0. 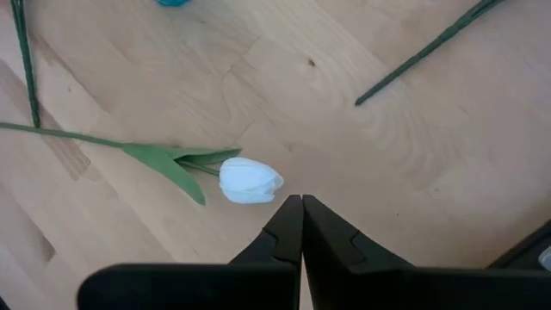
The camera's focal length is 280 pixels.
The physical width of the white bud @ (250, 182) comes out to 0.04 m.
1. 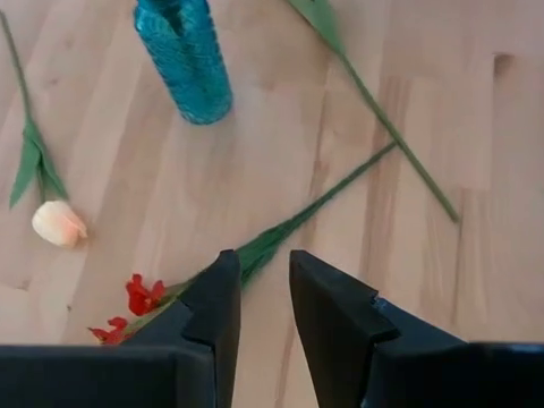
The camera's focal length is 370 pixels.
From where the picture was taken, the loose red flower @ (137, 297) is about 0.30 m away.
